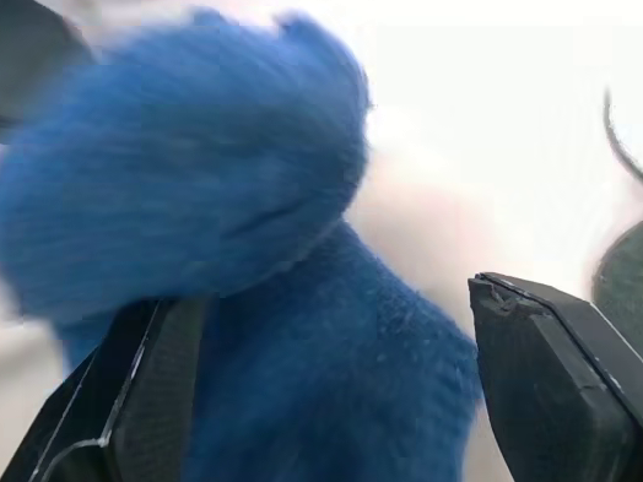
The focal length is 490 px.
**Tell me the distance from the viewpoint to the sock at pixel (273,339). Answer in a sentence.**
The distance between the lens and the sock at pixel (273,339) is 10.4 cm.

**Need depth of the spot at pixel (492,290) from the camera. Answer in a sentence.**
Measured from the camera, the spot at pixel (492,290) is 9.4 cm away.

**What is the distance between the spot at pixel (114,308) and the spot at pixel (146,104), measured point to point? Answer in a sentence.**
Measured point to point, the spot at pixel (114,308) and the spot at pixel (146,104) are 3.3 cm apart.

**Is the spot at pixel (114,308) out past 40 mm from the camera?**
Yes.

